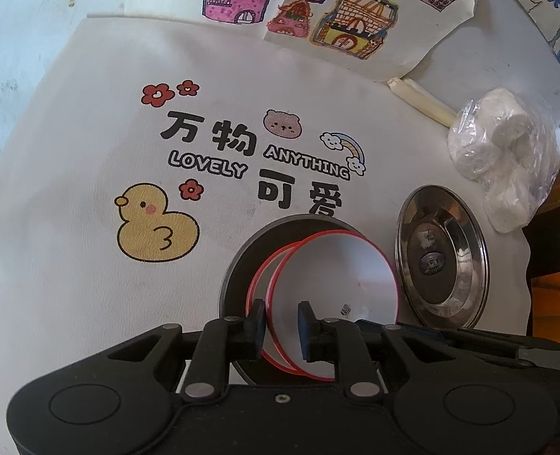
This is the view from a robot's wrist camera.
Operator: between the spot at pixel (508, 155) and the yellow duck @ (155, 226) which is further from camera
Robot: I think the spot at pixel (508, 155).
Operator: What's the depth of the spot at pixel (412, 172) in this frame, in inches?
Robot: 12.4 inches or so.
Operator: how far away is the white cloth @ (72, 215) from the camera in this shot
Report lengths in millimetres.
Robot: I'd say 179 millimetres.
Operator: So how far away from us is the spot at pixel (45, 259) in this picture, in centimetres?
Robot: I'd say 16.1 centimetres.
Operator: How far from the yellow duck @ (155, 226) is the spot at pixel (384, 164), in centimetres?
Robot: Somewhere around 24.7 centimetres.
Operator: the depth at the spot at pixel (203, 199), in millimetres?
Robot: About 220 millimetres.
